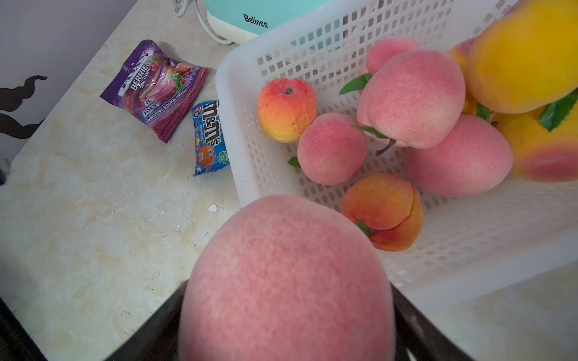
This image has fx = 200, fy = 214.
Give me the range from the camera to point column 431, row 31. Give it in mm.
265
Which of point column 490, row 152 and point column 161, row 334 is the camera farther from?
point column 490, row 152
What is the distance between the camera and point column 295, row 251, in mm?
62
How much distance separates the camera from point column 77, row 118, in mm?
392
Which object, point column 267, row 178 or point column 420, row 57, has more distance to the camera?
point column 267, row 178
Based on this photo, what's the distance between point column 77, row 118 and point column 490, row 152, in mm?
624
